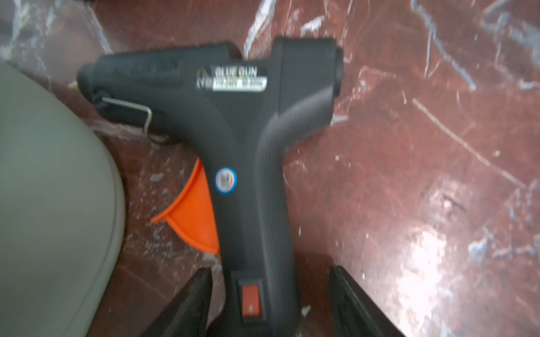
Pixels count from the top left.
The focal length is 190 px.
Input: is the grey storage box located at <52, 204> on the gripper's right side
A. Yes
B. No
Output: B.
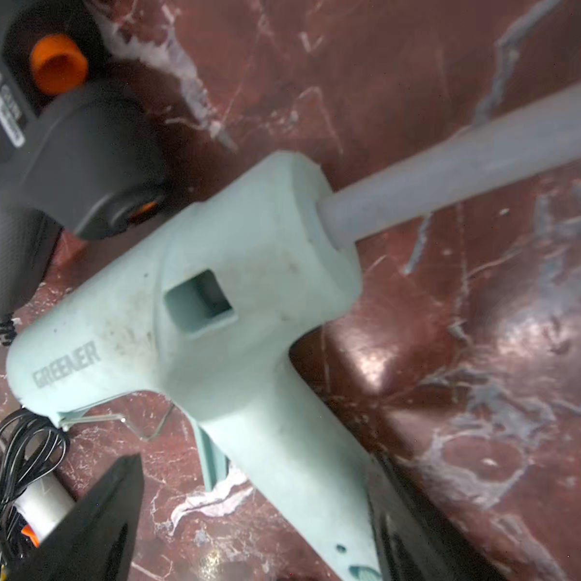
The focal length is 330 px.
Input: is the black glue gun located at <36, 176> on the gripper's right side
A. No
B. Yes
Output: A.
